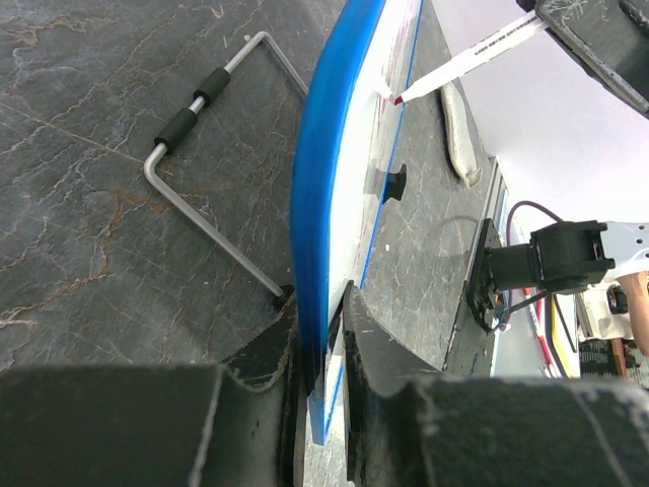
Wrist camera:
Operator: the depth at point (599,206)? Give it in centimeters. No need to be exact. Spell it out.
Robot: Seventy-nine centimetres
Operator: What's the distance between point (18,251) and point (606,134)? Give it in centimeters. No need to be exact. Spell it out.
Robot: Eighty-four centimetres
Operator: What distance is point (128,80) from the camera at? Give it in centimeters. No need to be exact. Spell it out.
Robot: Nineteen centimetres
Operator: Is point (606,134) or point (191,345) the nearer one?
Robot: Point (191,345)
